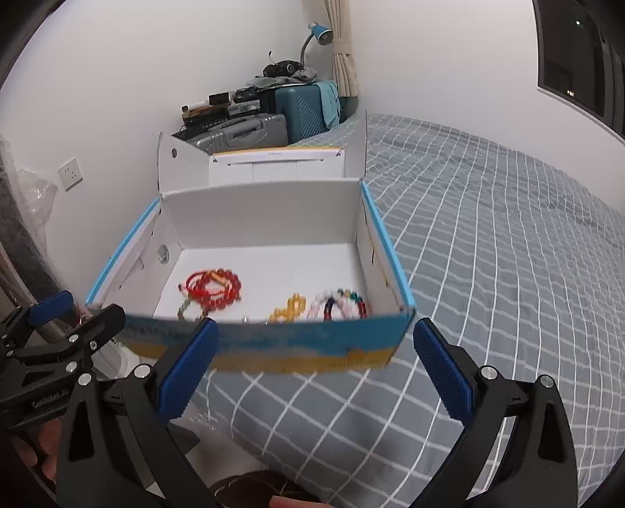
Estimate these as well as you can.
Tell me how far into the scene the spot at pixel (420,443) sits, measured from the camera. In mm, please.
That's 172 mm.
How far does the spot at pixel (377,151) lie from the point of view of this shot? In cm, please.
About 82.6 cm from the camera.
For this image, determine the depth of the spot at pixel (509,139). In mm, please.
Around 774 mm.
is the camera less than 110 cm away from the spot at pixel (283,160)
Yes.
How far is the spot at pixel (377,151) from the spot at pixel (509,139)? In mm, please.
roughly 708 mm
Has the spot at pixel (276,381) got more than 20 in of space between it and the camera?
No.
